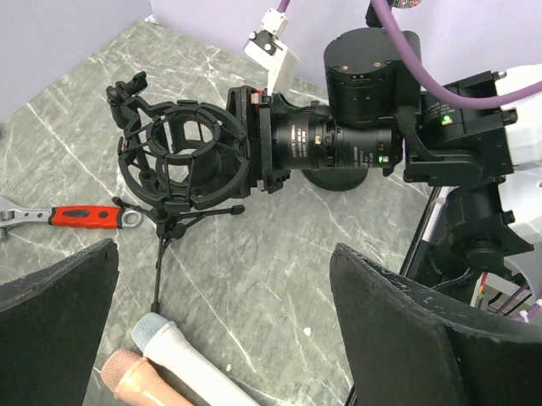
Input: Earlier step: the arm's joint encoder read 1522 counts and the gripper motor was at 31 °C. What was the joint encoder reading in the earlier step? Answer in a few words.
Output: 1522 counts
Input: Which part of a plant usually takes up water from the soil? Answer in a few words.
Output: The roots
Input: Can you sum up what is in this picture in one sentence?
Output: A robot arm reaches over a grey surface toward a black cage-like mount on a small tripod, with an adjustable wrench and two microphones lying nearby.
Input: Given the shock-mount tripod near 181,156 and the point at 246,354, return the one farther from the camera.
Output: the point at 246,354
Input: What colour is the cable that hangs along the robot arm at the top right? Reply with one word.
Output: Purple
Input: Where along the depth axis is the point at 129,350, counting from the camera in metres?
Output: approx. 0.402 m
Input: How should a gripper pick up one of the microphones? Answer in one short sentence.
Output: Grip it gently around the handle and avoid squeezing the mesh head.
